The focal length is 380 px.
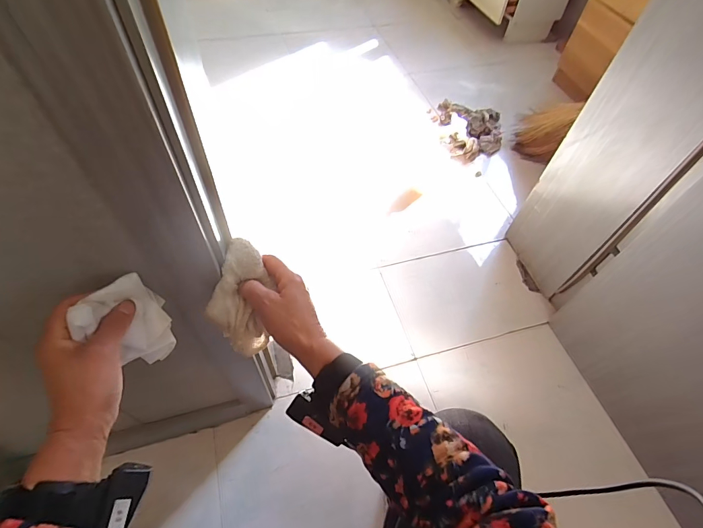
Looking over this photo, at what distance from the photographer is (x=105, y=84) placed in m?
0.24

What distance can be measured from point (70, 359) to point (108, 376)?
0.110 ft

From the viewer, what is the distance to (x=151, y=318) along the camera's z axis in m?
0.41

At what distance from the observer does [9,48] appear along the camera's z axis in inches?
8.62

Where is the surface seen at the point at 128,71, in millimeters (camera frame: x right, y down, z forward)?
(-141, -122, 240)

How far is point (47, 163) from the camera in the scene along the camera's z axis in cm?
28.1

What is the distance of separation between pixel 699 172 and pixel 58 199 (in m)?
0.90

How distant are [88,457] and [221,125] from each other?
48.64 inches

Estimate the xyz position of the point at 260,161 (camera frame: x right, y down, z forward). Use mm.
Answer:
(-319, -360, 1328)

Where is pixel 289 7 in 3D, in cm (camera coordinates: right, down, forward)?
(-33.2, -136.9, 202.1)

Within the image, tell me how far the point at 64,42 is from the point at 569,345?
1.10m

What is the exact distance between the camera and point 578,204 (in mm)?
900

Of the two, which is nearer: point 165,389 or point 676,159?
point 676,159

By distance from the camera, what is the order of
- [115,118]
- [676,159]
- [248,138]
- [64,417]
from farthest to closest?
[248,138]
[676,159]
[64,417]
[115,118]

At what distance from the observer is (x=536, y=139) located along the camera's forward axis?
4.573 feet

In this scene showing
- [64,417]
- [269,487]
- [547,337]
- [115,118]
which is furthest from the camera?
[547,337]

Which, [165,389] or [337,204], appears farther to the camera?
[337,204]

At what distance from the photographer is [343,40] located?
1841mm

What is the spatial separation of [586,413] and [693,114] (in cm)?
67.3

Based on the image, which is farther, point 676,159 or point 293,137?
point 293,137

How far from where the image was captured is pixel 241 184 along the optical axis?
130.4 centimetres

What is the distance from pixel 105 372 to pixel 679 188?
0.91 meters

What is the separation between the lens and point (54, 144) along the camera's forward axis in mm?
270
